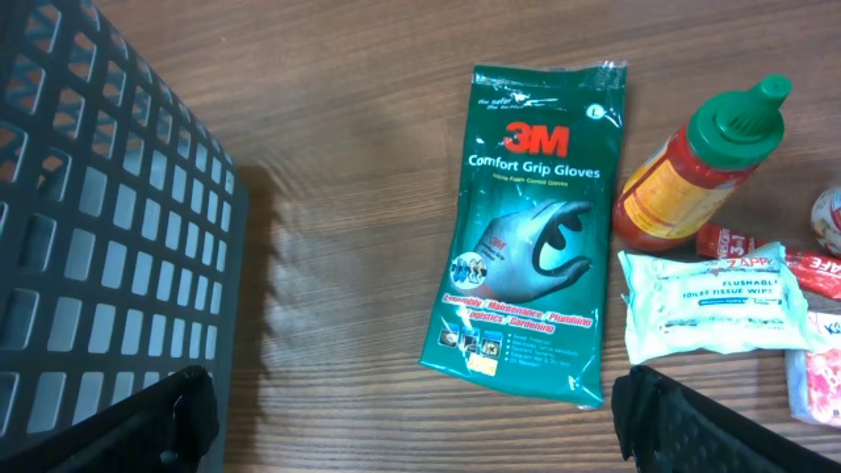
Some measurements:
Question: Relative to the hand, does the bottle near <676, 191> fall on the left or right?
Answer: It's right for the bottle near <676, 191>.

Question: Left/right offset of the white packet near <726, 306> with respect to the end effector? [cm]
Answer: Around 21.3 cm right.

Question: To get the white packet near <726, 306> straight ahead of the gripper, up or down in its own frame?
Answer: The gripper should go down.

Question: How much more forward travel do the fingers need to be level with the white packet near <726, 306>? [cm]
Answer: Something like 17.4 cm.

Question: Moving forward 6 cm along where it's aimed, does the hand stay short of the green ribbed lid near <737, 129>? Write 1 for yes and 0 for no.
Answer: 1

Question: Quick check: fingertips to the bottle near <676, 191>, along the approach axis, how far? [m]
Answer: 0.176 m in the pointing direction.

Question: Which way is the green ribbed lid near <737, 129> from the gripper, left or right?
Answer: Right, as far as I can tell.

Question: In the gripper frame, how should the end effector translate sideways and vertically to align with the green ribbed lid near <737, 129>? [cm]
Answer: Move 15.8 cm right and 2.8 cm up.

